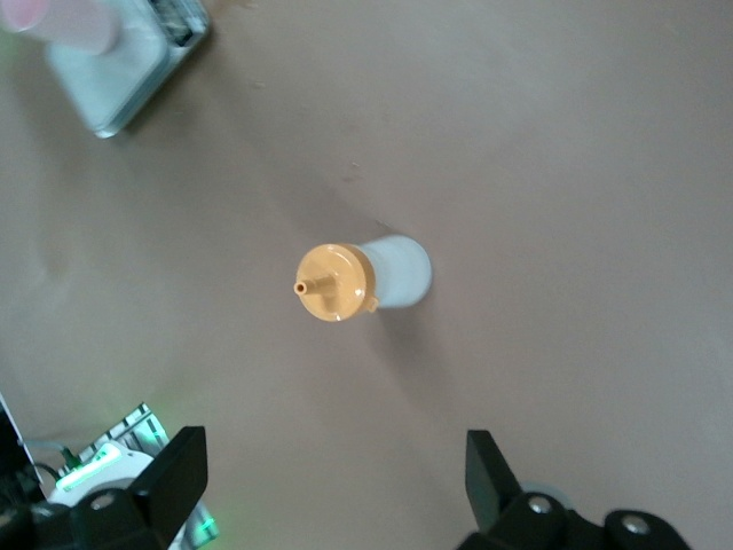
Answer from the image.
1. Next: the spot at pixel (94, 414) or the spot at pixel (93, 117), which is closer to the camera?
the spot at pixel (93, 117)
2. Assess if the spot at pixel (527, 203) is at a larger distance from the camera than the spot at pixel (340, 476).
no
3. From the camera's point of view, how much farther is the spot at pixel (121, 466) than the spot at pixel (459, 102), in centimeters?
14.1 centimetres
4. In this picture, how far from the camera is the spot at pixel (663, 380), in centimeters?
36.9 centimetres
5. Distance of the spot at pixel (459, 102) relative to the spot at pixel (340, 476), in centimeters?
40.6 centimetres
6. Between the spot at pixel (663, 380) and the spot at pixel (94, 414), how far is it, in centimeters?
69.2 centimetres
